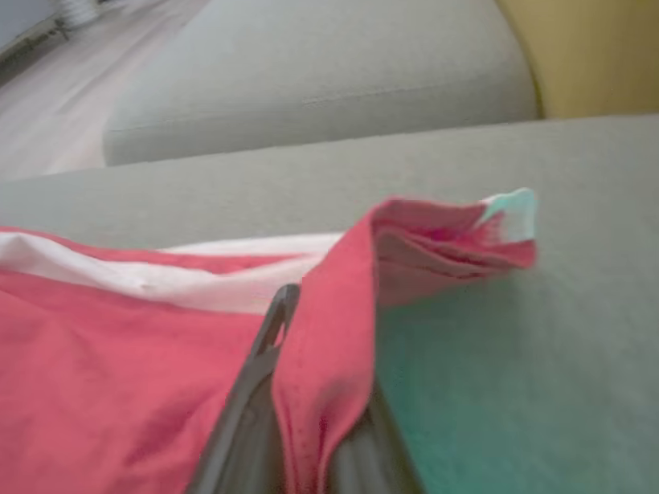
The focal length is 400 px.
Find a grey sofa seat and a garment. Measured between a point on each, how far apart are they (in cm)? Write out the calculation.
Grey sofa seat: at (350, 44), depth ≈ 46.4 cm
Garment: at (32, 355), depth ≈ 16.4 cm
Difference in the image plane ≈ 34.3 cm
Depth difference = 46.4 - 16.4 = 30.0 cm
Straight-line distance = √(difference in the image plane² + depth difference²) = √(34.3² + 30.0²) = 45.6 cm
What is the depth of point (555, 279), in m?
0.166
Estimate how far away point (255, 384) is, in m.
0.072
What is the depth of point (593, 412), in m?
0.129
